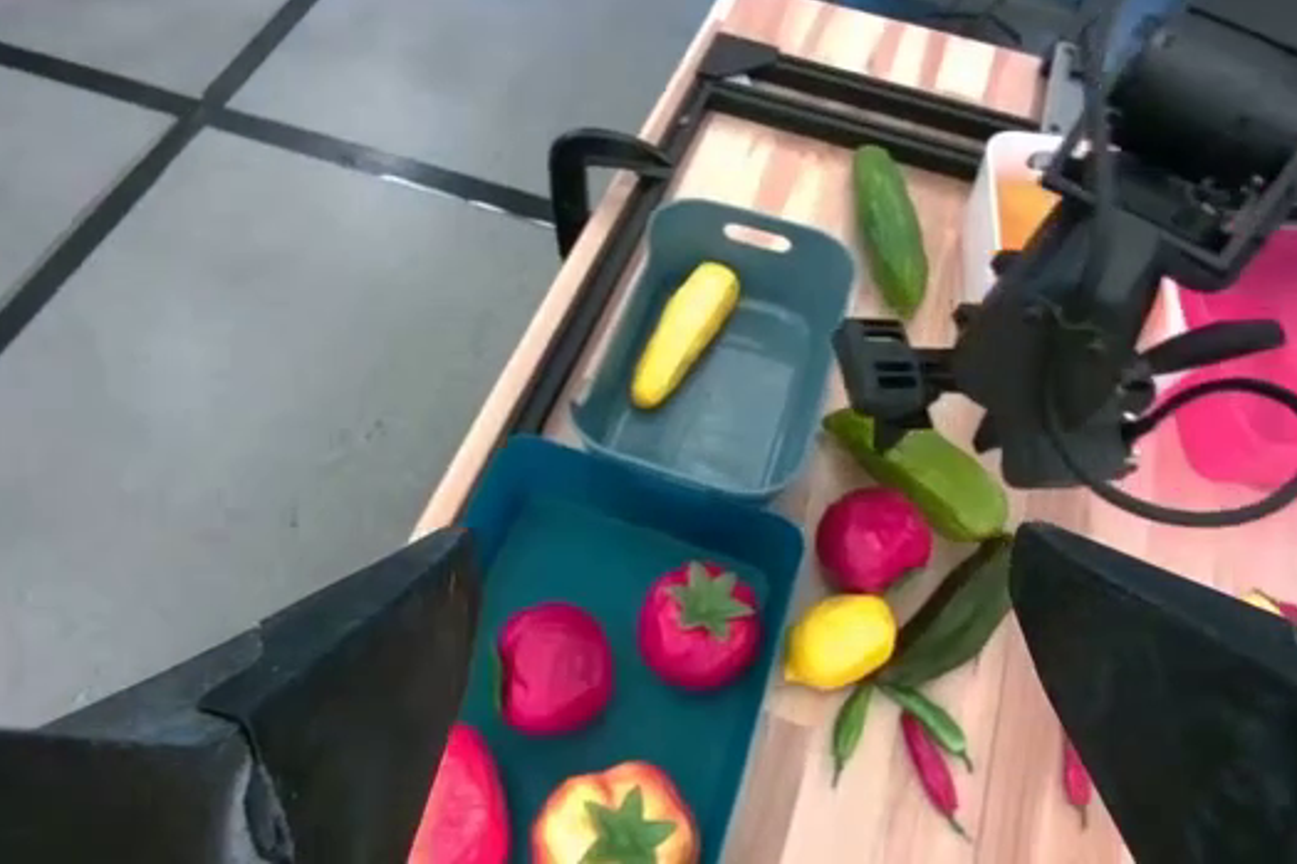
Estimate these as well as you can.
The span of the lemon at (845, 632) from edge to edge is 2.4 in.
Seen from the camera, the red fruit at (696, 617) lies at a depth of 16.6 in.
A gripper closing on the red fruit at (696, 617) needs an opening of about 2.5 in.
The camera depth at the lemon at (845, 632) is 17.5 in.
